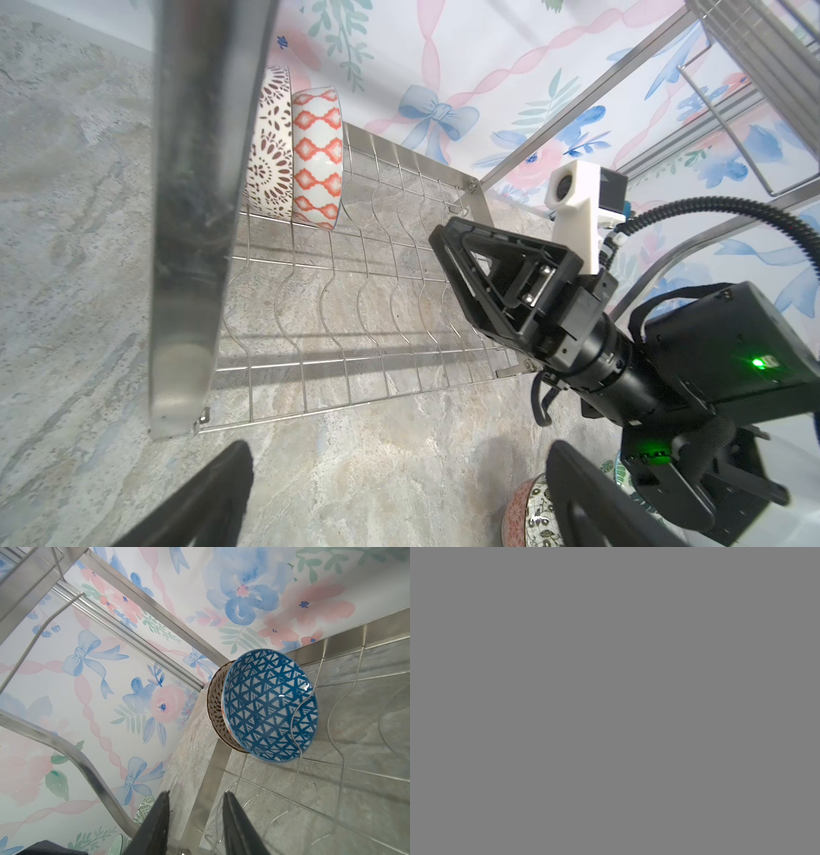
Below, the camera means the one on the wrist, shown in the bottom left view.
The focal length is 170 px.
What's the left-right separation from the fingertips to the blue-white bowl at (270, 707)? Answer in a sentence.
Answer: The left-right offset of the blue-white bowl at (270, 707) with respect to the end effector is 10.3 cm right.
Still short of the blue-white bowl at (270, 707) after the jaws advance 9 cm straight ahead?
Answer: yes
